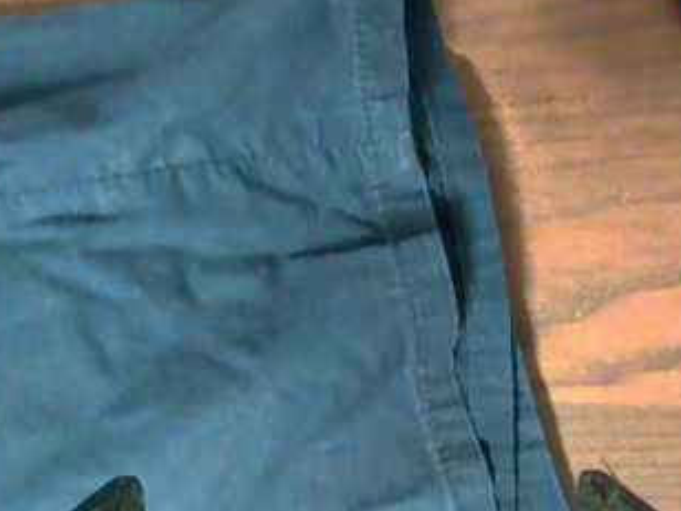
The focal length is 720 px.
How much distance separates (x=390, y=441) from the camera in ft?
0.745

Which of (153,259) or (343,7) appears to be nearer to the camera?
(343,7)

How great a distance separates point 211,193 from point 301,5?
66 millimetres

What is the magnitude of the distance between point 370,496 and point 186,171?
0.121 m

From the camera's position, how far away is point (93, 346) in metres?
0.248

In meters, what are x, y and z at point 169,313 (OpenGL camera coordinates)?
(-0.057, -0.019, -0.242)

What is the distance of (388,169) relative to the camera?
0.727 ft

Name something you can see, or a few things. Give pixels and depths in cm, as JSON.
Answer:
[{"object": "stitched hem", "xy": [425, 317], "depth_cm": 22.2}]

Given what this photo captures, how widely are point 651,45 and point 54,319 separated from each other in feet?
0.696

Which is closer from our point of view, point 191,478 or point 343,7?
point 343,7

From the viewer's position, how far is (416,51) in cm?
21.9

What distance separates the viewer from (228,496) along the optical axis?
238 millimetres

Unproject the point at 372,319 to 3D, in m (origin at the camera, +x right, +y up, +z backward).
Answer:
(0.010, -0.020, -0.226)

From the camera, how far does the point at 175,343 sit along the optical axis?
242 millimetres

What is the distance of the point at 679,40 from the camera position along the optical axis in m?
0.207

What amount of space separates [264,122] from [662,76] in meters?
0.121

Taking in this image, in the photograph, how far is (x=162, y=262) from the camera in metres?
0.240
